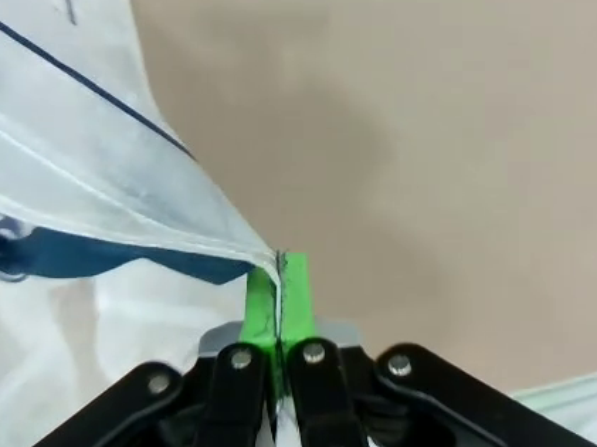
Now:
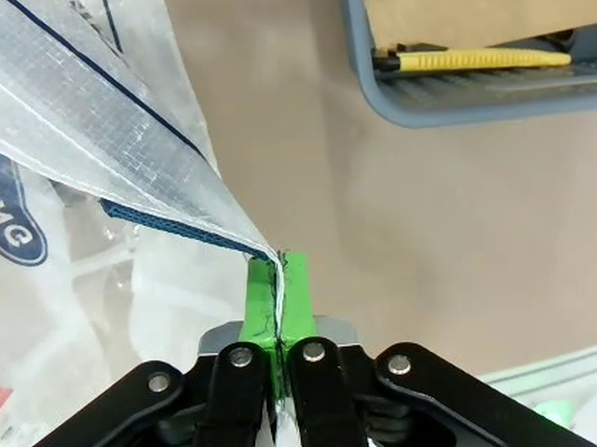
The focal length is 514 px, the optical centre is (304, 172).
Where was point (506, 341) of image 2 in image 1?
[499, 365]
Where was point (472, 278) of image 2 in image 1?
[468, 303]
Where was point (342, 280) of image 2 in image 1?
[341, 300]
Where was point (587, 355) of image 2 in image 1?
[583, 381]
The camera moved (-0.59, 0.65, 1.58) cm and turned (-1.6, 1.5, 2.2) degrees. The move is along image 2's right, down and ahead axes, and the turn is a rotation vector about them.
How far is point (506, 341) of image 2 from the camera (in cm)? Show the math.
Same point in image 1: (499, 365)
Lens distortion: too large to triangulate
Estimated depth ~ 38.3 cm
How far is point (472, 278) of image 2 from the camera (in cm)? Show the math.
Same point in image 1: (468, 303)
Lens distortion: too large to triangulate
Estimated depth ~ 36.8 cm
